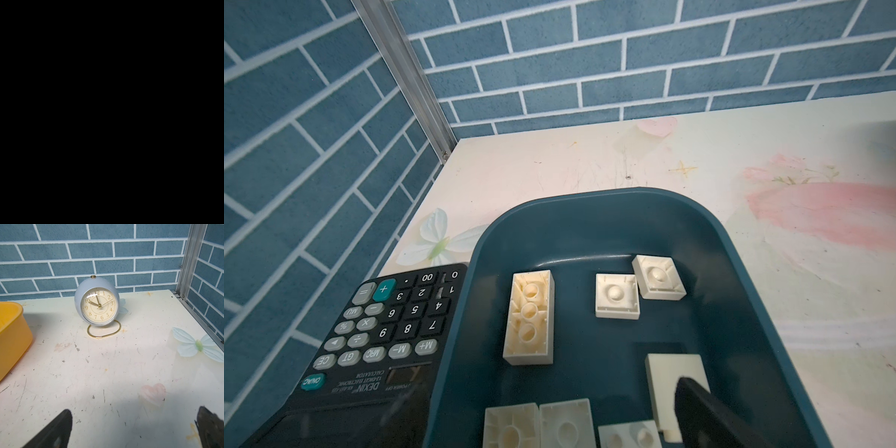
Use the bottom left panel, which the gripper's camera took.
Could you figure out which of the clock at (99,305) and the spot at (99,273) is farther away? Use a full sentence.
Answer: From the camera's viewpoint, the farther of the clock at (99,305) and the spot at (99,273) is the spot at (99,273).
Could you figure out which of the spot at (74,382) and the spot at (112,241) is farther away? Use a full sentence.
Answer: From the camera's viewpoint, the farther of the spot at (74,382) and the spot at (112,241) is the spot at (112,241).
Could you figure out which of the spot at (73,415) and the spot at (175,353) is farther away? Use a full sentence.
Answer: From the camera's viewpoint, the farther of the spot at (73,415) and the spot at (175,353) is the spot at (175,353).
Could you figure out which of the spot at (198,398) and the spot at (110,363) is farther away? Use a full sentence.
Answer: From the camera's viewpoint, the farther of the spot at (198,398) and the spot at (110,363) is the spot at (110,363).
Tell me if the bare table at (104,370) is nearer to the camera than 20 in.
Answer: yes
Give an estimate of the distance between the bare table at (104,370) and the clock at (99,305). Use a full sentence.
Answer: The direct distance between the bare table at (104,370) and the clock at (99,305) works out to 4.5 in.
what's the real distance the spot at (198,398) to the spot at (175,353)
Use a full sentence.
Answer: The straight-line distance between the spot at (198,398) and the spot at (175,353) is 3.3 in.
